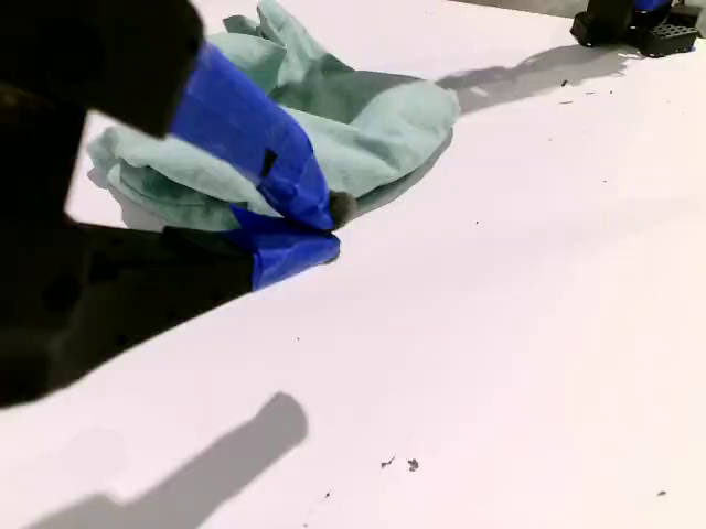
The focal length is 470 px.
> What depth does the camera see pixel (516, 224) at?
21.4 centimeters
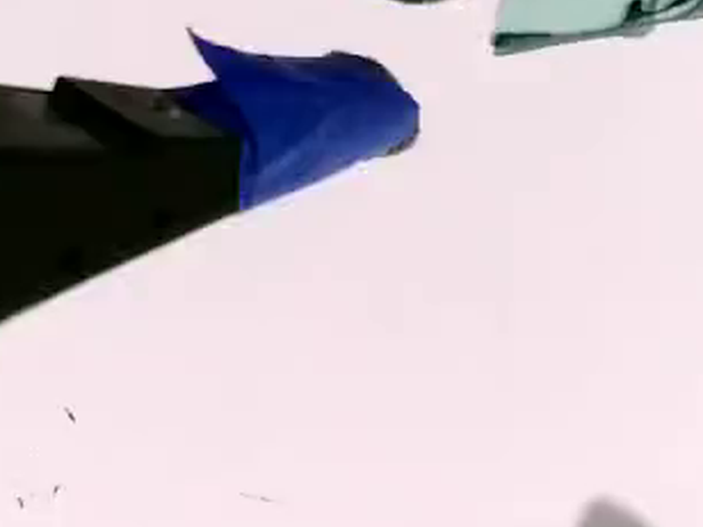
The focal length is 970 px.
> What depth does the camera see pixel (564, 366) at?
19.5 centimeters
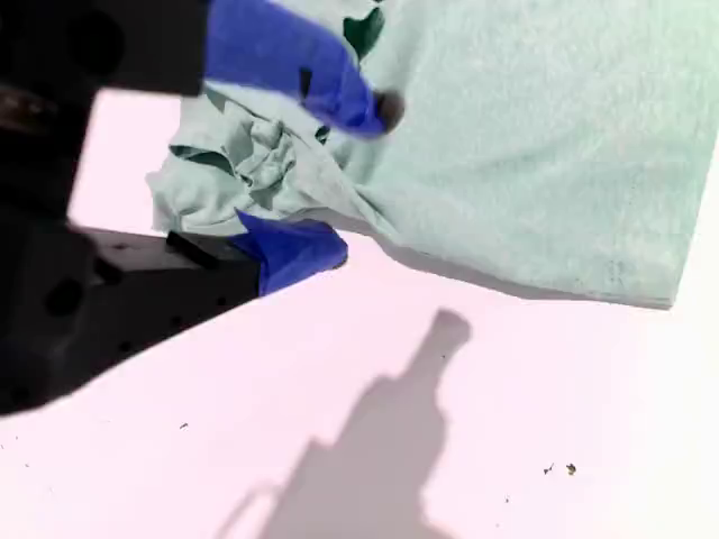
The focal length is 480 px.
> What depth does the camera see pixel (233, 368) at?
21.5 centimeters
